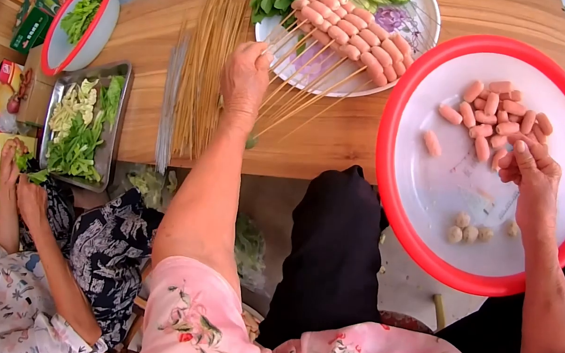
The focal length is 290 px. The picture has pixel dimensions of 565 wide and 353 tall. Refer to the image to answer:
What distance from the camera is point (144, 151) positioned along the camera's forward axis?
622mm

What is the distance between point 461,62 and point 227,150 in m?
0.403

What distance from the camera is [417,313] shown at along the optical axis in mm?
675

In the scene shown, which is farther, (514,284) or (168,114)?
(168,114)

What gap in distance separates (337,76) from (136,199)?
1.414 ft

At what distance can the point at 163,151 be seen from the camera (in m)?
0.593

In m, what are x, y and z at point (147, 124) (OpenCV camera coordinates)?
(-0.323, -0.118, 0.622)

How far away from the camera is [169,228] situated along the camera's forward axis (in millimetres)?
277

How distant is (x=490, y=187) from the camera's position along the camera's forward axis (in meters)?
0.392

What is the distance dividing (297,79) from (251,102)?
0.148 metres

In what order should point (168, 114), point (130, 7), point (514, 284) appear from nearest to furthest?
point (514, 284)
point (168, 114)
point (130, 7)

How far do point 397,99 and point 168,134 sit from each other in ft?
1.544

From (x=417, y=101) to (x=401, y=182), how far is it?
0.442 feet

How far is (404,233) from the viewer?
0.330 metres

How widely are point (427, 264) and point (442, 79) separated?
307 millimetres

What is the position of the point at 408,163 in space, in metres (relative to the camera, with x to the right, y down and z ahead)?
(0.194, -0.019, 0.414)

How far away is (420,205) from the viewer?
41.9cm

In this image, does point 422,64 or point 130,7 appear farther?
point 130,7

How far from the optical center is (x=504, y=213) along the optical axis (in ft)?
1.243

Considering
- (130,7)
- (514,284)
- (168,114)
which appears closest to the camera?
(514,284)

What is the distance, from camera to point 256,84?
0.384 m

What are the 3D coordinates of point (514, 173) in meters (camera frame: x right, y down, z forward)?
(0.304, -0.001, 0.291)
